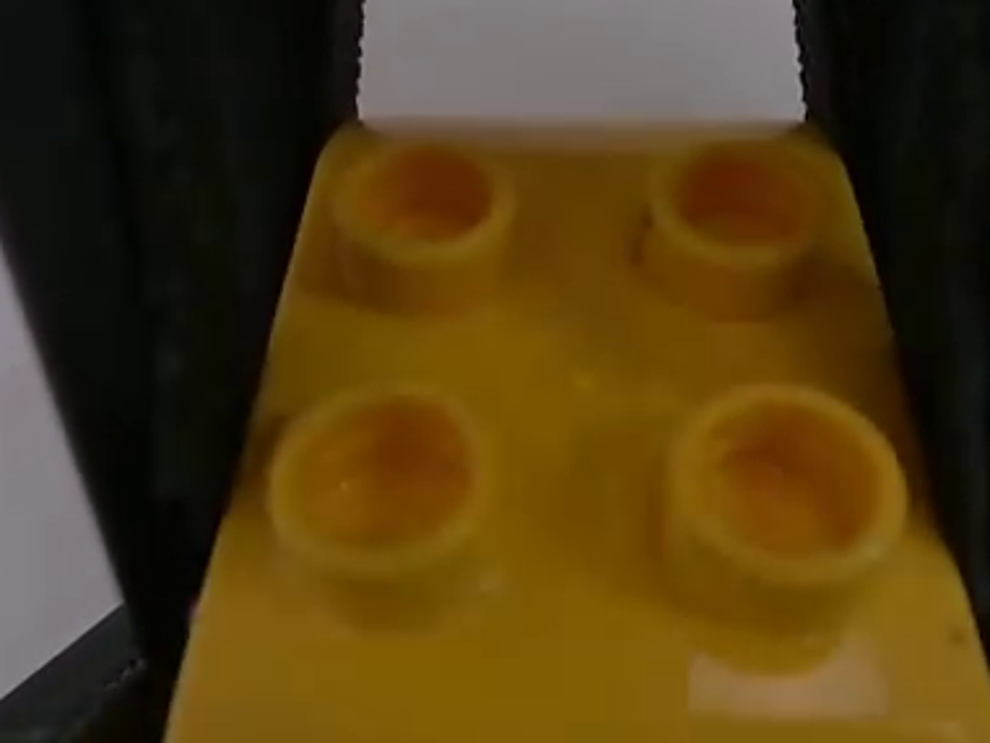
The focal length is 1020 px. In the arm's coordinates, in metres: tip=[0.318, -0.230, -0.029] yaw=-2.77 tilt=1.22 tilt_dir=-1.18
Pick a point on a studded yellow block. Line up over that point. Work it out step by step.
Studded yellow block: pixel (575, 383)
Where the gripper would land: (549, 601)
Offset right in the picture ≈ 0.003 m
Offset up in the picture ≈ -0.011 m, after correcting for the viewing angle (in raw pixels, the point is above the landing spot)
Picture right, in the arm's axes = (cos(yaw), sin(yaw)) = (cos(-2.77), sin(-2.77)) = (-0.932, -0.363)
Picture up, in the arm's axes = (-sin(yaw), cos(yaw)) = (0.363, -0.932)
Move = offset right × picture right + offset up × picture up = 0.003 × (-0.932, -0.363) + (-0.011) × (0.363, -0.932) = (-0.007, 0.009) m
New position = tip + move = (0.318, -0.230) + (-0.007, 0.009) = (0.311, -0.221) m
Length of the move = √((-0.007)² + 0.009²) = 0.011 m
Lined up before moving (within 0.02 m)? 0.011 < 0.02, so yes
